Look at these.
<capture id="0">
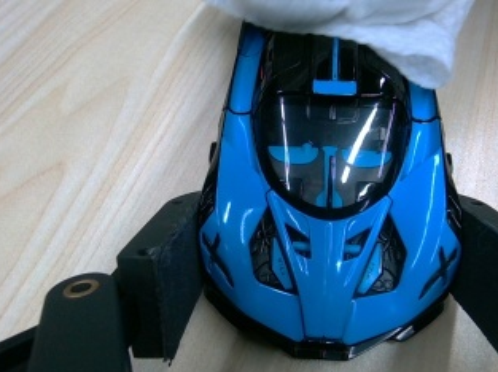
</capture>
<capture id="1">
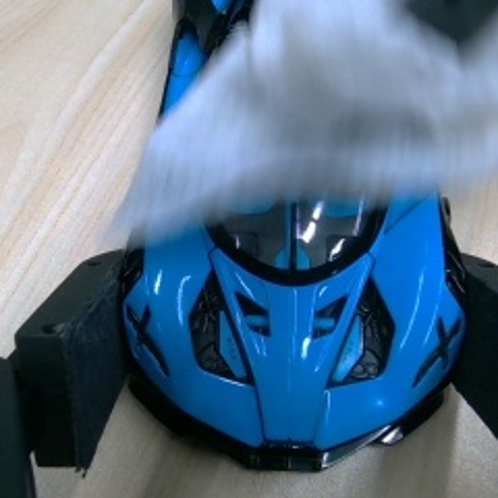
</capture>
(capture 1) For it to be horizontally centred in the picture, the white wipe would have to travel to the left.
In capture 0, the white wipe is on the right.
